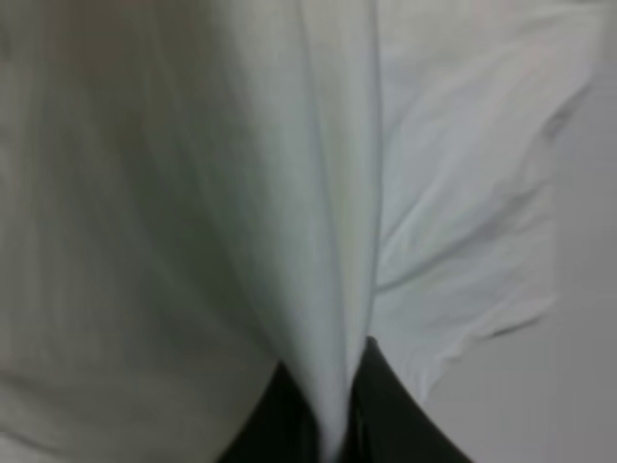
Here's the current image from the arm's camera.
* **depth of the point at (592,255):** 414 mm
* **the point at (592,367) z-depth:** 420 mm
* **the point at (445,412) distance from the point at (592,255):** 156 mm
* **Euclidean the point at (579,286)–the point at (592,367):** 60 mm
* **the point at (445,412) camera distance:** 365 mm
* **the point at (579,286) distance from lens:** 410 mm
